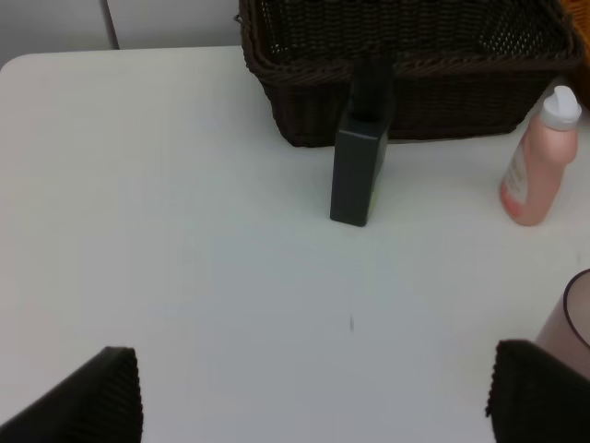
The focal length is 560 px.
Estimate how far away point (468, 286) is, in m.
0.447
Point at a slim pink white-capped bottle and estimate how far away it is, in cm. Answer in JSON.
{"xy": [548, 147], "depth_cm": 42.5}
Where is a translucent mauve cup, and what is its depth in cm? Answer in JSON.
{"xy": [564, 337], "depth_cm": 32.9}
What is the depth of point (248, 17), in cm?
52.8
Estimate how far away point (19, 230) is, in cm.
47.8
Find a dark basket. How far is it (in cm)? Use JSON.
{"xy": [477, 60], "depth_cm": 47.4}
